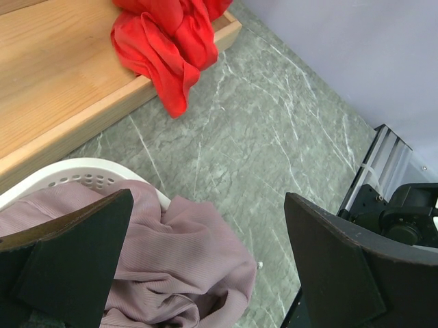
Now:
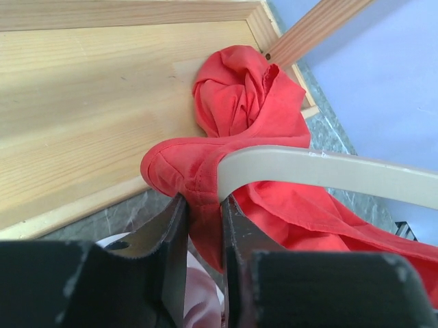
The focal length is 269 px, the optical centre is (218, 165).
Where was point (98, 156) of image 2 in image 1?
[40, 119]
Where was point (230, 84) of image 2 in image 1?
[136, 21]
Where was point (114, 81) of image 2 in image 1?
[36, 55]
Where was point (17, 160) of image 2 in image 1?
out of view
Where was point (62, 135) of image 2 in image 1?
[2, 110]
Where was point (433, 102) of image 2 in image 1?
out of view
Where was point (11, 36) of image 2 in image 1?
out of view
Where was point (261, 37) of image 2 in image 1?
out of view
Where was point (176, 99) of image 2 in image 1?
[100, 55]
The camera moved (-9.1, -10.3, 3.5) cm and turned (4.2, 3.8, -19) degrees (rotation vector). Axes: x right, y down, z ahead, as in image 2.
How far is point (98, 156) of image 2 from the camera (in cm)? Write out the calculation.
Match in image 1: (40, 119)
Lens distortion: small
Corrected for the turn = (40, 119) rotated by (-4.2, -3.8, 19) degrees = (40, 77)
Disparity in y = 77 - 156 = -79 px
Pixels from centre = 77 - 165 = -88 px
Depth = (focal length * move down - pixels from centre * move ahead) / disparity = (269 * (-10.3) - (-88) * 3.5) / (-79) = (-2770.7 - (-308)) / (-79) = -2462.7 / (-79) = 31.2 cm
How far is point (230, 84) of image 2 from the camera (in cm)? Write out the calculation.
Match in image 1: (136, 21)
Lens distortion: small
Corrected for the turn = (136, 21) rotated by (-4.2, -3.8, 19) degrees = (168, 22)
Disparity in x = 168 - 230 = -62 px
Pixels from centre = 168 - 218 = -50 px
Depth = (focal length * move right - pixels from centre * move ahead) / disparity = (269 * (-9.1) - (-50) * 3.5) / (-62) = (-2447.9 - (-175)) / (-62) = -2272.9 / (-62) = 36.7 cm
